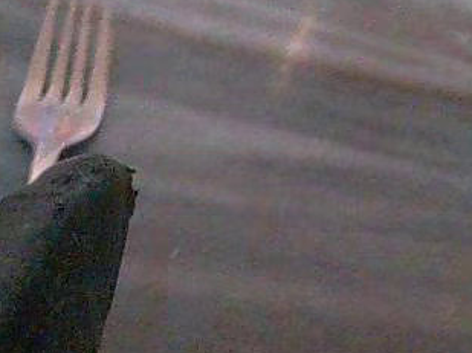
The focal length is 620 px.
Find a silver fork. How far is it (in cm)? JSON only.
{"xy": [60, 107], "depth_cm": 18.1}
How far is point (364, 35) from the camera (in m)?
0.26
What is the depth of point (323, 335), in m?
0.15
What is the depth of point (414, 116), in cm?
23.0
